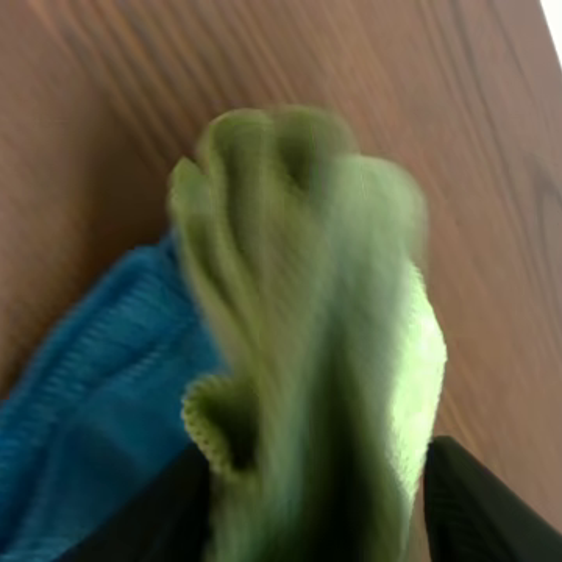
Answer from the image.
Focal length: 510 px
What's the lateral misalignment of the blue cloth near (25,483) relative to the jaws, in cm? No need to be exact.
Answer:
8 cm left, more or less.
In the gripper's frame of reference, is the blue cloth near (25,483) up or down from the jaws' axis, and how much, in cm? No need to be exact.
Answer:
The gripper should go 4 cm down.
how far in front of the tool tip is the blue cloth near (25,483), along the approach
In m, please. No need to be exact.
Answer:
0.03 m or so.
